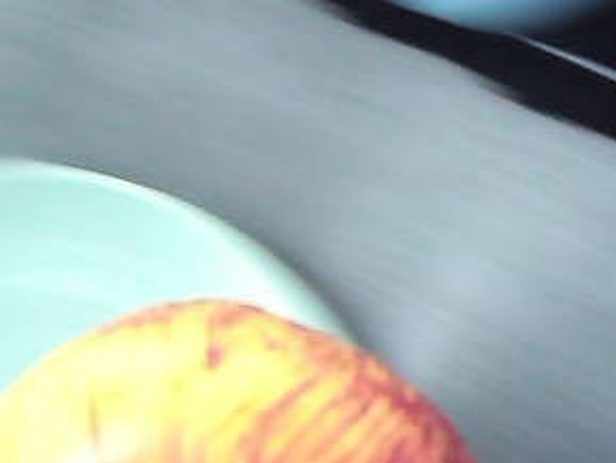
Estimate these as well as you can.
**Question:** Checking: how far is the point at (188, 455) from my camera right now?
A: 2 centimetres B: 4 centimetres C: 6 centimetres D: 9 centimetres
**Answer:** D

**Question:** Checking: how far is the point at (96, 26) from my camera right now?
A: 32 centimetres B: 65 centimetres
**Answer:** A

**Question:** Checking: how far is the point at (463, 18) from my camera right now?
A: 16 centimetres B: 36 centimetres C: 10 centimetres D: 24 centimetres
**Answer:** D

**Question:** Checking: how far is the point at (506, 297) from my camera right now?
A: 27 centimetres B: 15 centimetres
**Answer:** A

**Question:** Checking: how far is the point at (250, 246) from my camera right now?
A: 8 centimetres B: 4 centimetres C: 28 centimetres D: 15 centimetres
**Answer:** C

**Question:** Checking: how far is the point at (320, 133) from my camera right now?
A: 81 centimetres B: 29 centimetres C: 49 centimetres
**Answer:** B

**Question:** Let me know the depth of the point at (555, 67).
A: 28 centimetres B: 15 centimetres C: 8 centimetres D: 4 centimetres
**Answer:** A

